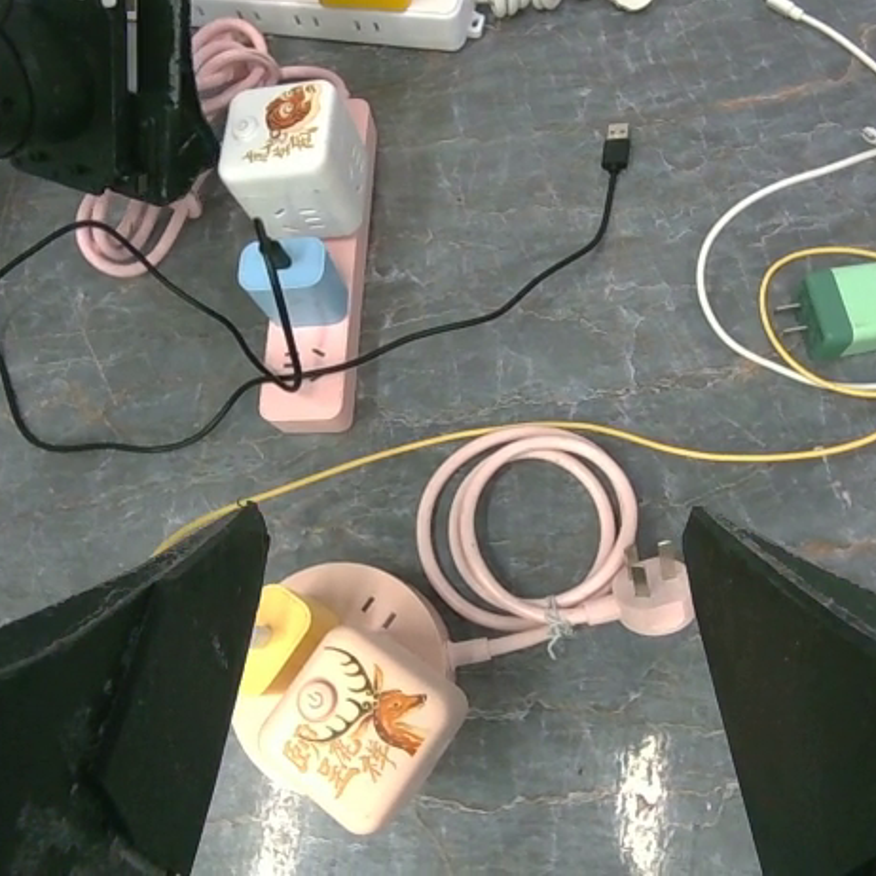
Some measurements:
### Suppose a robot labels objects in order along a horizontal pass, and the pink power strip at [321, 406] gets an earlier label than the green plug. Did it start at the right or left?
left

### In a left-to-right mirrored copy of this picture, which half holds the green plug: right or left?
left

